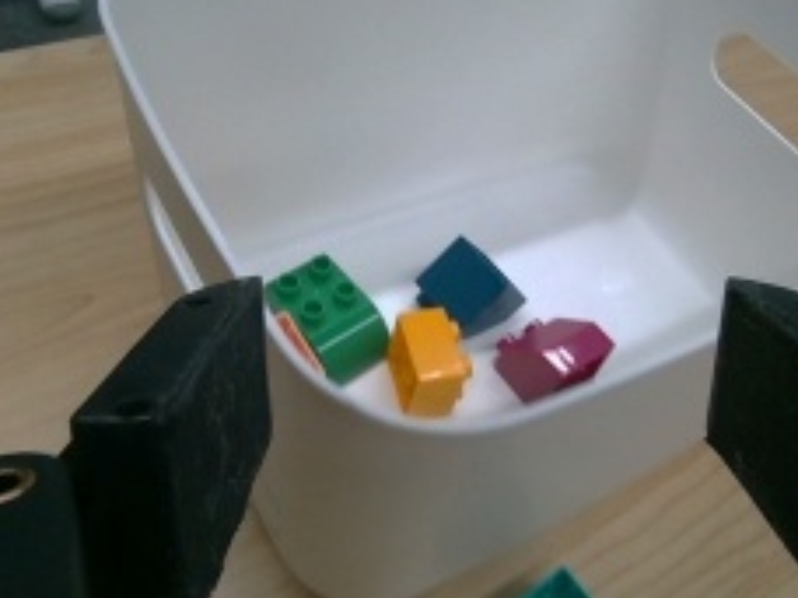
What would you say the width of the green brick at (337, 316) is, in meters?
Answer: around 0.029 m
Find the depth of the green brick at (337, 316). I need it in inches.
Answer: around 11.7 in
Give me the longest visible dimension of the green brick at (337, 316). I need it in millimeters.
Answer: around 51 mm
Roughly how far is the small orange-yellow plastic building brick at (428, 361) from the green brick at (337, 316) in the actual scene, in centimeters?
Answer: around 4.0 cm
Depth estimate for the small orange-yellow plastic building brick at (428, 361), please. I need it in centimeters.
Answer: around 29.0 cm
